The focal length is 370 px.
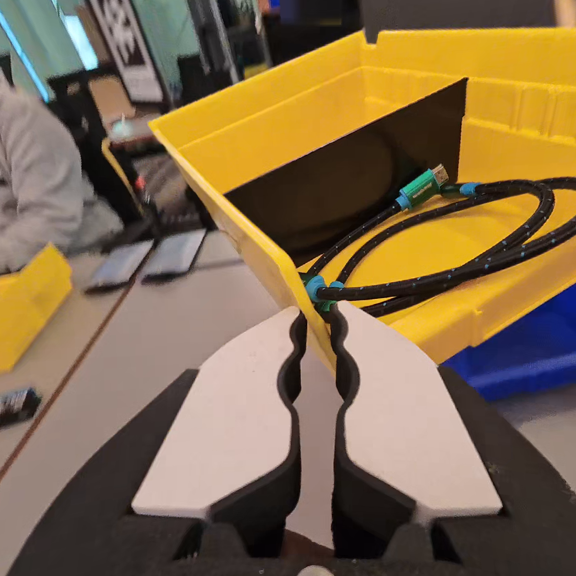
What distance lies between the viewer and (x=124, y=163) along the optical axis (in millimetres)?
1503

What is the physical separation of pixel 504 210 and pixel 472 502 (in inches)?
9.67

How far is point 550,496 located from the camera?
2.19 inches

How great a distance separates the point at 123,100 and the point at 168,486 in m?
3.018

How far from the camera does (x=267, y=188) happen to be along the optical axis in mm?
248

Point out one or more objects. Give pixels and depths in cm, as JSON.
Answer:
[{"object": "grey table", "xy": [187, 352], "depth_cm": 56.3}, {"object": "yellow bin", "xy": [499, 55], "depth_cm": 24.4}]

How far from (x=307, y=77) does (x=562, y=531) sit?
38.4 cm

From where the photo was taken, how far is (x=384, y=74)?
1.144 feet

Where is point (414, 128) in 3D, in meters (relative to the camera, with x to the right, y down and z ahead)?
(0.090, -0.107, 0.264)

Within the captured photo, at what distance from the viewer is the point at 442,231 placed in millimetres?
253

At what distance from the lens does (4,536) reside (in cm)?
37.7

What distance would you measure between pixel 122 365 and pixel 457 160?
52.4 cm

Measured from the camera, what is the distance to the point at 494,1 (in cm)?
59.9

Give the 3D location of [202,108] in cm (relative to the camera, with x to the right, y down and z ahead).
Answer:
(-6.8, -14.5, 34.1)

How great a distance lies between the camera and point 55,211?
1.067 meters
